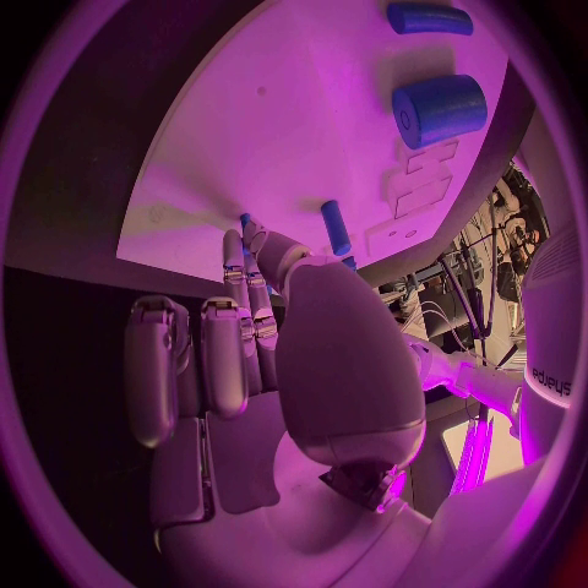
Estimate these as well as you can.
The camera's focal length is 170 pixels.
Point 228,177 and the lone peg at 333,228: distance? 89 mm.
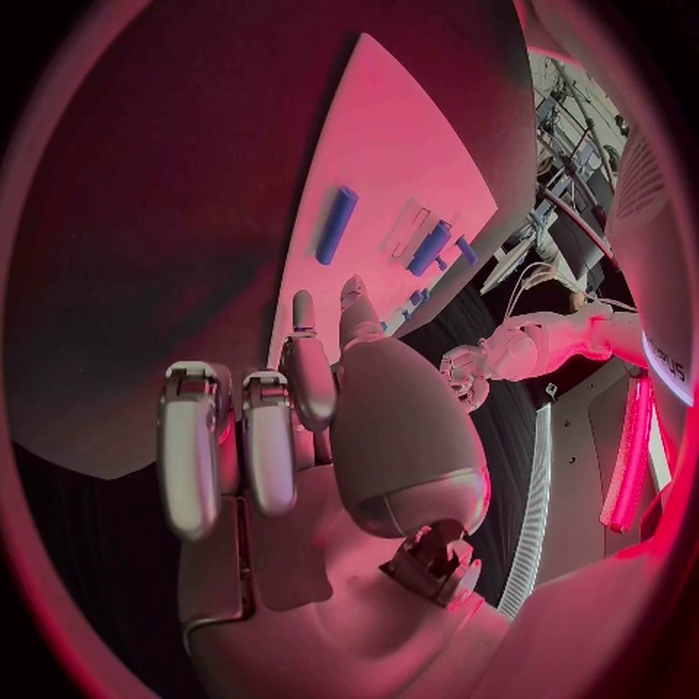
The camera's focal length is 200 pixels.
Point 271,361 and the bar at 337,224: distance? 178 mm.
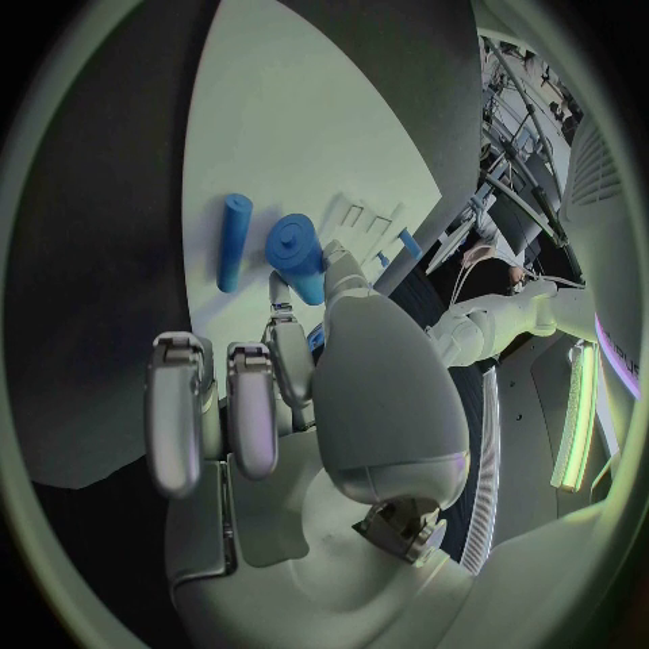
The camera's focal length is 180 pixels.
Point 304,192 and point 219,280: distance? 73 mm.
